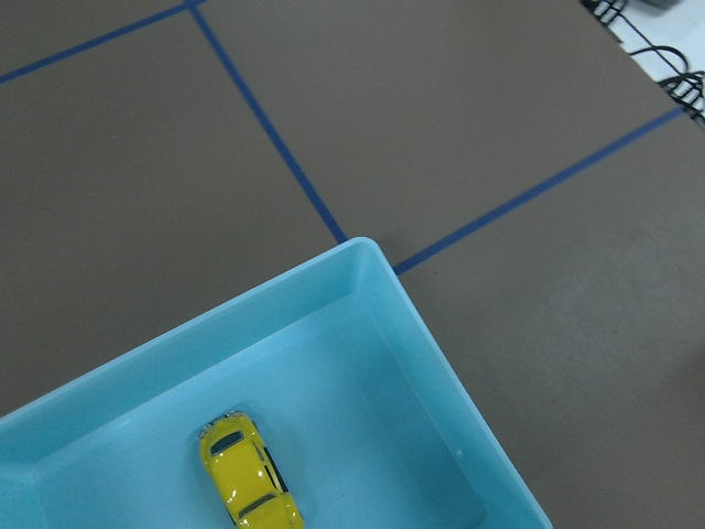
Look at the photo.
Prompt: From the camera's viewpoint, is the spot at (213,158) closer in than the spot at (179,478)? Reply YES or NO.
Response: NO.

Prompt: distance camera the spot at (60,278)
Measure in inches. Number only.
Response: 18.4

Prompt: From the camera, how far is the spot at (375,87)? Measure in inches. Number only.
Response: 22.0

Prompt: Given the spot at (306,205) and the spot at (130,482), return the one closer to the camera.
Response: spot at (130,482)

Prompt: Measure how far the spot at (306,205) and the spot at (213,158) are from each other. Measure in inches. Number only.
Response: 4.3

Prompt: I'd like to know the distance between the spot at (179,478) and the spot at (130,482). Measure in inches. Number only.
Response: 1.5

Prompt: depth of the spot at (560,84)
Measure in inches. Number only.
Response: 22.6

